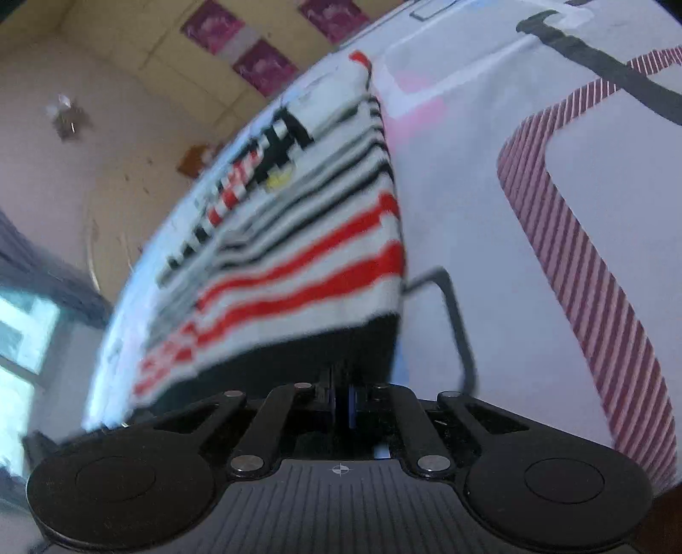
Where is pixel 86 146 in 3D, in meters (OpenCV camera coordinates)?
(-1.612, -0.953, 1.369)

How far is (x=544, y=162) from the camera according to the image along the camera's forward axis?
0.142m

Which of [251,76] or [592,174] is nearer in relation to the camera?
[592,174]

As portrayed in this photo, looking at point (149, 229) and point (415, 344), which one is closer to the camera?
point (415, 344)

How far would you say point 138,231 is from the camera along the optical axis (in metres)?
1.493

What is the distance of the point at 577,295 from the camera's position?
11.0 cm

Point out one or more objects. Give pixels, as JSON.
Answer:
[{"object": "window", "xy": [21, 333]}]

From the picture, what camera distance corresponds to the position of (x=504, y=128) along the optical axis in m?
0.169

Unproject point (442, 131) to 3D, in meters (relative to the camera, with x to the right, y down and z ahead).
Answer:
(0.075, -0.122, 0.205)

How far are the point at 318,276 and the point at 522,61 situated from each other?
25.1cm

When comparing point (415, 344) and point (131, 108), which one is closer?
point (415, 344)

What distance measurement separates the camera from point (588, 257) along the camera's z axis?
0.366 feet

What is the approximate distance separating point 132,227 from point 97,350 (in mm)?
720

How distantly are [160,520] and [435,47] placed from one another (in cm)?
44.8

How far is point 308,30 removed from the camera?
190.6 cm

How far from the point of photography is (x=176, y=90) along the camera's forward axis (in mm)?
2119

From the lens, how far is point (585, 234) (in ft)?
0.379

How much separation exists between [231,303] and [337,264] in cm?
11.5
